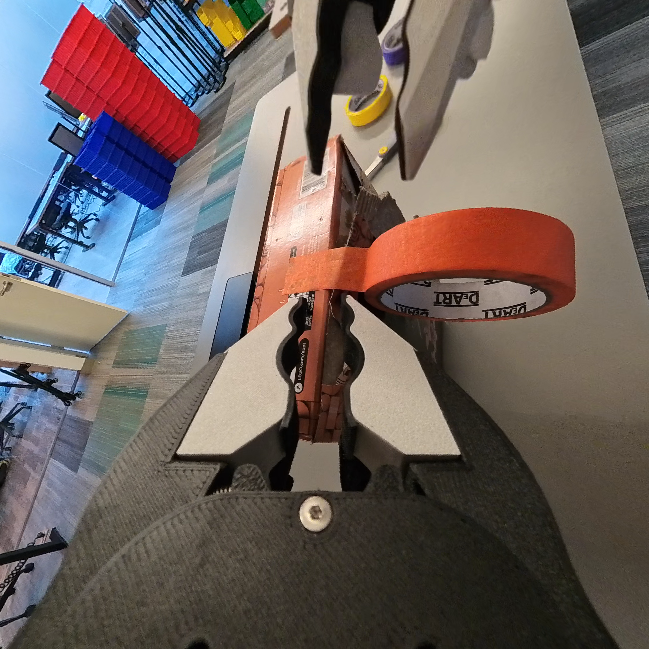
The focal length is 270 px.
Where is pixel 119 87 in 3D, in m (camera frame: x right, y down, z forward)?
(-2.195, -2.531, 2.910)

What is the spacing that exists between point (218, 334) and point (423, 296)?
55.9cm

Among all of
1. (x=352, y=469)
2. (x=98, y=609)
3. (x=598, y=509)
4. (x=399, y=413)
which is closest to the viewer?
(x=98, y=609)

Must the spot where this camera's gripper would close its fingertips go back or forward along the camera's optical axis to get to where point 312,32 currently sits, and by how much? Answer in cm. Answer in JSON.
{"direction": "back", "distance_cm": 2.6}

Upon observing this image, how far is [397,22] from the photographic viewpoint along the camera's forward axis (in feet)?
2.035

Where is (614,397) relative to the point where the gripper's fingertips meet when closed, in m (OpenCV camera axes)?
(0.274, 0.083, 0.104)

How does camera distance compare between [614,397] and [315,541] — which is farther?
[614,397]

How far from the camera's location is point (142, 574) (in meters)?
0.043

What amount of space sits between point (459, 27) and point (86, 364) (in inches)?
162.60

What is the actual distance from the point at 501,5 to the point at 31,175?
15.059 feet

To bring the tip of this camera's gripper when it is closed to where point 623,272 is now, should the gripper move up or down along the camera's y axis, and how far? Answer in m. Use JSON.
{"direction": "up", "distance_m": 0.039}

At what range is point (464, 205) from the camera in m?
0.400

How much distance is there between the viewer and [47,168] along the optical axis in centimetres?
318.3

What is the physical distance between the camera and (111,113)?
3156mm

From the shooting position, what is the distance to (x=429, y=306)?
19.0cm

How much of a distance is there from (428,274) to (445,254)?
10 millimetres

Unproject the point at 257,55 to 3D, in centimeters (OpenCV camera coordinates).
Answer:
(-79.9, -320.1, 324.2)

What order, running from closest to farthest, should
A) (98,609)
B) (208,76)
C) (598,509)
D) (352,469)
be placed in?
(98,609), (598,509), (352,469), (208,76)

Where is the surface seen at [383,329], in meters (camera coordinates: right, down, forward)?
(0.023, 0.002, 0.106)

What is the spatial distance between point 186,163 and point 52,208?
2.822 meters

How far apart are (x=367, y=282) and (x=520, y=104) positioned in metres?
0.476

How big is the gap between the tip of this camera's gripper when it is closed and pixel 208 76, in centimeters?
536.4

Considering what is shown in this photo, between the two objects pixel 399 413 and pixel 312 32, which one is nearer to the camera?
pixel 399 413

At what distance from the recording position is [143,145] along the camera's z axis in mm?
3333

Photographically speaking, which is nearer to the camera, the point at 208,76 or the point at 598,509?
the point at 598,509

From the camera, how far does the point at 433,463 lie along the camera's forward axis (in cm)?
6.2

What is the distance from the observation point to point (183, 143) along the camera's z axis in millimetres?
3453
